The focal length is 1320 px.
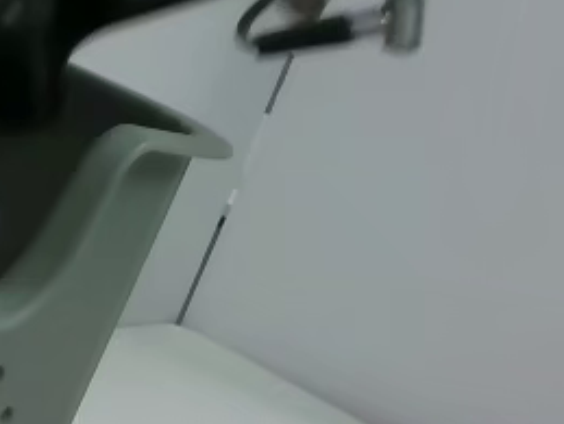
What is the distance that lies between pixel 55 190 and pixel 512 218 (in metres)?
0.580

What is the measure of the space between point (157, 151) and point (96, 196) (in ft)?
0.062

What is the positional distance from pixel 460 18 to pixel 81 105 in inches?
23.29

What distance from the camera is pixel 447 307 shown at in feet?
2.897

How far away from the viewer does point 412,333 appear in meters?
0.889

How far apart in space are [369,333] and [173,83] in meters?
0.223

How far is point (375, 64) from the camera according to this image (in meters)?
0.905

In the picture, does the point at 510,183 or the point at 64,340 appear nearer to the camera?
the point at 64,340

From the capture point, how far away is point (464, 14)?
886mm

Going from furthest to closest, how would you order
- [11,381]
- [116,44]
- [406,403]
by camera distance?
[406,403] → [116,44] → [11,381]

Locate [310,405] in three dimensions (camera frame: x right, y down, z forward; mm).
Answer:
(18, 127, 869)

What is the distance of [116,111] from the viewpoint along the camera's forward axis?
323 millimetres

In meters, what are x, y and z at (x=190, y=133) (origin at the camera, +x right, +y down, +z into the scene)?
(-0.020, -0.018, 0.295)

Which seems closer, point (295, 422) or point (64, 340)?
point (64, 340)

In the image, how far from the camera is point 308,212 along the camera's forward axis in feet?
3.006

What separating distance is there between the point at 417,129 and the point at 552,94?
0.284ft

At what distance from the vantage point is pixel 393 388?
2.921 ft

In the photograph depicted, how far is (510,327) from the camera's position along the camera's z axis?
34.27 inches

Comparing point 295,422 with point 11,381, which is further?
point 295,422

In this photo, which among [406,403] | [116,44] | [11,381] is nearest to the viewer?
[11,381]

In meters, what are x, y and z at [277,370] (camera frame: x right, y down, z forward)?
(-0.003, 0.110, 0.920)

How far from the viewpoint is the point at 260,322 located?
921mm

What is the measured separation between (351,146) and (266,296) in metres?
0.118
